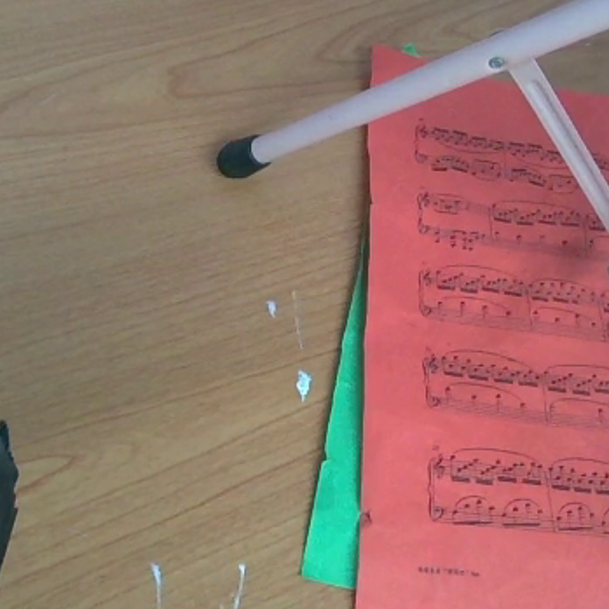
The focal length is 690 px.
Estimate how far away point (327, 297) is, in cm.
32.9
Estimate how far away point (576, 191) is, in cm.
39.6
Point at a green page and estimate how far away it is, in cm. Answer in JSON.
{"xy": [334, 527], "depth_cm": 27.3}
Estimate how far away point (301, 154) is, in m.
0.371
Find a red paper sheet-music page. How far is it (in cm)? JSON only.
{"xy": [527, 384], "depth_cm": 32.4}
